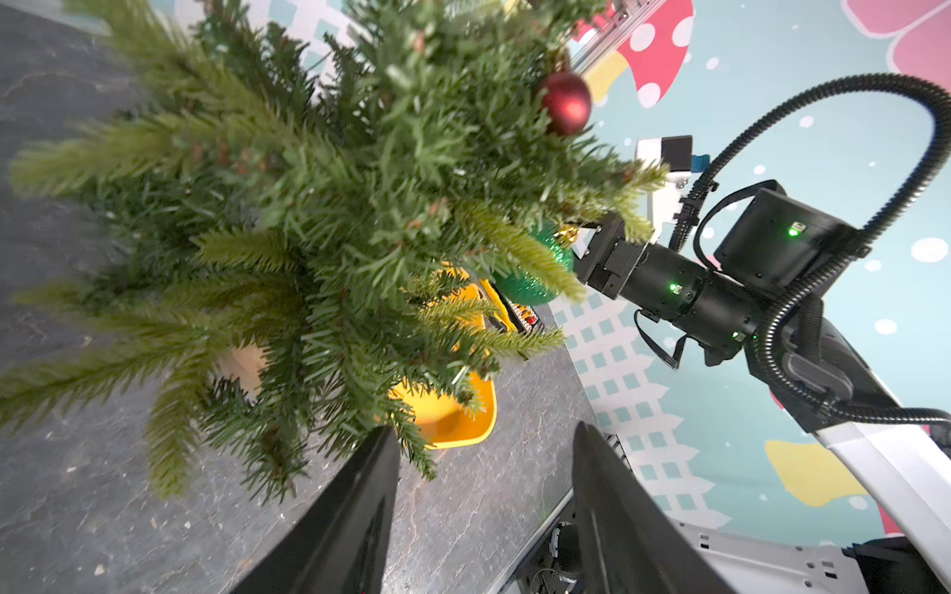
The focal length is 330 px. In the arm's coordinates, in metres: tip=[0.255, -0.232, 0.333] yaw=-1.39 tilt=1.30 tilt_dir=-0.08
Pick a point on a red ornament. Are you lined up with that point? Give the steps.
Red ornament: pixel (566, 112)
Going straight down, the gripper lands at: (215, 560)
Error right in the picture ≈ -0.005 m (as if seen from straight overhead; perspective puts the point's pixel right of the landing spot)
Error up in the picture ≈ 0.120 m
Picture right, in the arm's axes = (cos(yaw), sin(yaw)) = (cos(-1.39), sin(-1.39)) = (0.180, -0.984)
Picture up, in the arm's axes = (-sin(yaw), cos(yaw)) = (0.984, 0.180)
Move = error right × picture right + error up × picture up = -0.005 × (0.180, -0.984) + 0.120 × (0.984, 0.180) = (0.117, 0.027) m
Target = tip + move = (0.255, -0.232) + (0.117, 0.027) = (0.372, -0.205) m
Distance to move = √(0.117² + 0.027²) = 0.120 m
Lined up (within 0.02 m)? 0.120 ≥ 0.02, so no
